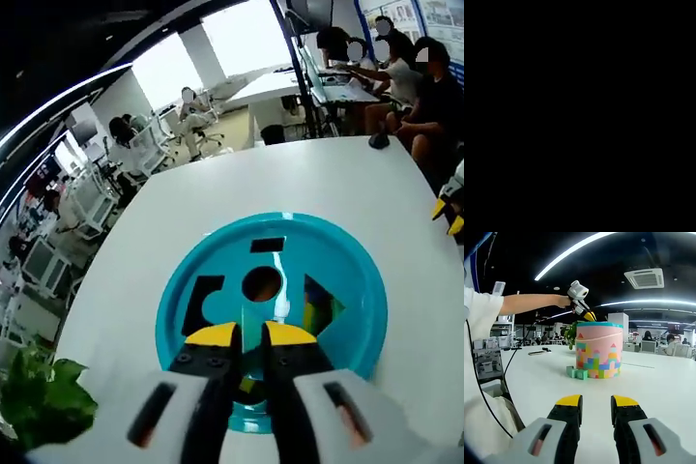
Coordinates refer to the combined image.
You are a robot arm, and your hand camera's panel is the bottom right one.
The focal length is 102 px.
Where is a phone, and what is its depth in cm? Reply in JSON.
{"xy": [537, 353], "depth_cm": 82.2}
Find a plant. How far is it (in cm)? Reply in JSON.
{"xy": [571, 333], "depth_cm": 83.9}
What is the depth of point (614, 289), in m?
3.037
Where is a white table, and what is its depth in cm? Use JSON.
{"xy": [671, 386], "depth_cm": 25.0}
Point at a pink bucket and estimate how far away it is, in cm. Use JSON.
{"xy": [598, 350], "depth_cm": 35.1}
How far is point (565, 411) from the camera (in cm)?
7.2
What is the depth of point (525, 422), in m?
0.116
